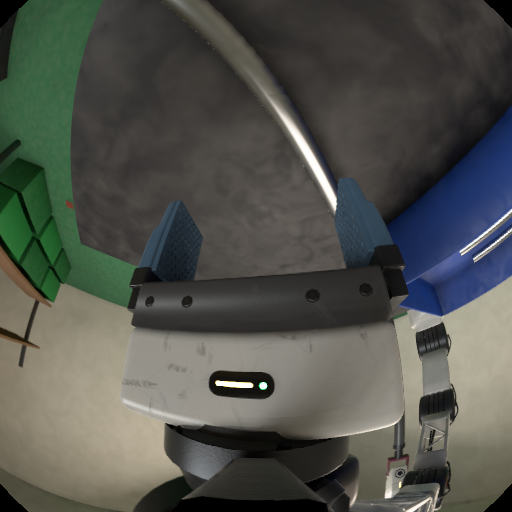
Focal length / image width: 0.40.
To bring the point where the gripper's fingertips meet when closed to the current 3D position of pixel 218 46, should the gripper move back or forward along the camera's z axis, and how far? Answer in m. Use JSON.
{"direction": "back", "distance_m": 0.047}

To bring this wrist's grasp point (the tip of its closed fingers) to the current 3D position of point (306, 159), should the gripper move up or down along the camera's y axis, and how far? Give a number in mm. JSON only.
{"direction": "up", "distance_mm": 52}

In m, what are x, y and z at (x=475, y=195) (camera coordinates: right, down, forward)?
(0.232, -0.064, 0.122)

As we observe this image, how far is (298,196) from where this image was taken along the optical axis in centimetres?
21.8

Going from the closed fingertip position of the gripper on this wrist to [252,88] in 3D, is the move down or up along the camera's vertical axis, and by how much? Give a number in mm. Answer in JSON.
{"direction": "up", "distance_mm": 86}

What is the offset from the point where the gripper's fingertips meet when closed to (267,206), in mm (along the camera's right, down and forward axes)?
(10, -28, 105)

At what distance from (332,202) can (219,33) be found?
0.178m

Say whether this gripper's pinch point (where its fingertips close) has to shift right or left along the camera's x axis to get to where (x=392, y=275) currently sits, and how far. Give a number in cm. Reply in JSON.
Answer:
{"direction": "right", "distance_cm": 4.8}

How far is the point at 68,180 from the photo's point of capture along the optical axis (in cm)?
100.1

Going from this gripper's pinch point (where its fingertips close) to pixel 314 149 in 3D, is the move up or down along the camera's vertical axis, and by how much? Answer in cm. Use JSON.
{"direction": "up", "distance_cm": 5.8}

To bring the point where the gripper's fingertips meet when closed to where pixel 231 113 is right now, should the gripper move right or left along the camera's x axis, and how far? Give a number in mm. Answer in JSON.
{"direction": "left", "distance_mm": 24}

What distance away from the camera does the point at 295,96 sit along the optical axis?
130 millimetres

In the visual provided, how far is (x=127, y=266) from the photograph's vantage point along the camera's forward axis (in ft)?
6.432

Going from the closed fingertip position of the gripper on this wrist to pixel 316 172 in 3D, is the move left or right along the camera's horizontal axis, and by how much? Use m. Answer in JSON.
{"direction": "right", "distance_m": 0.050}

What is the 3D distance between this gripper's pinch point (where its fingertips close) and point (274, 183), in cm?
9.2

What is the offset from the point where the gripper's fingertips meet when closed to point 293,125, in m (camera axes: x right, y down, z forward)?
(0.024, -0.068, 0.003)

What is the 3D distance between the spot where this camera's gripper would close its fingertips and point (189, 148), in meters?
0.108

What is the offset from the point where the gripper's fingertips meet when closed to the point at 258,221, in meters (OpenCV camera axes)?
(-0.001, -0.013, 0.125)
